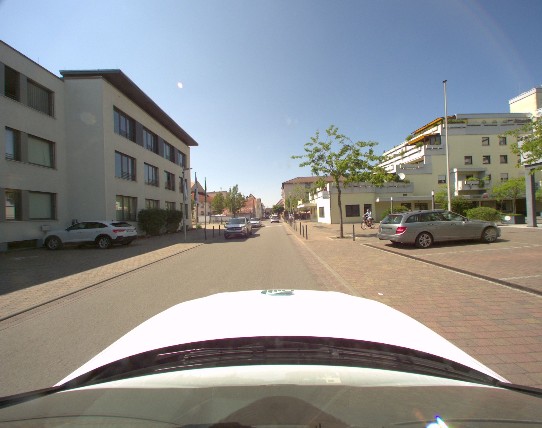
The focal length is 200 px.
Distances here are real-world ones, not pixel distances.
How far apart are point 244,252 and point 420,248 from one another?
23.1 feet

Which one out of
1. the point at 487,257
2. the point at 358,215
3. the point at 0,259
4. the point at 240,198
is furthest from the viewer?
the point at 240,198

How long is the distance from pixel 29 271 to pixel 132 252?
3353 millimetres

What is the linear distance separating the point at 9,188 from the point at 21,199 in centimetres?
487

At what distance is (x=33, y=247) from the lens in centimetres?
1192

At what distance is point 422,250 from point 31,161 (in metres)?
21.0

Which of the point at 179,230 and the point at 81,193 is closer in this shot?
the point at 81,193

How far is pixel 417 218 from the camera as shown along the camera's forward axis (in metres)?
8.06

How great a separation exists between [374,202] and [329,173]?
1590 centimetres

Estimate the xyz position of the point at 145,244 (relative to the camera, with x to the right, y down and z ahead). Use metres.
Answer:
(-8.28, 2.00, 13.04)

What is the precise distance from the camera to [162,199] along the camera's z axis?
2086 cm

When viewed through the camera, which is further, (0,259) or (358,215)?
(358,215)

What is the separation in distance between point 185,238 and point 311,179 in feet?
194

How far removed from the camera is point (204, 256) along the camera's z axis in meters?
8.31

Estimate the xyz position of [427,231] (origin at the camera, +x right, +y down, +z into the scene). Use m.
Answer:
(6.05, 0.74, 8.05)

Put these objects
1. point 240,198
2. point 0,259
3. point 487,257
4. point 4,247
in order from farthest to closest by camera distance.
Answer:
point 240,198 → point 4,247 → point 0,259 → point 487,257

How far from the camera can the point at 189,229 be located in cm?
2454

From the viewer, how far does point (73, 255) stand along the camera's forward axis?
937cm

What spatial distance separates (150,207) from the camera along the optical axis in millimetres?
17109

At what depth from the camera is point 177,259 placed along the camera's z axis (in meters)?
7.92

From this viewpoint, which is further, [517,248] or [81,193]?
[81,193]

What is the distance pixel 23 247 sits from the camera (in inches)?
450

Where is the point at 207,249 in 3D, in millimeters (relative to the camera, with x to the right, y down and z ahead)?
(-3456, 1854, 10382)
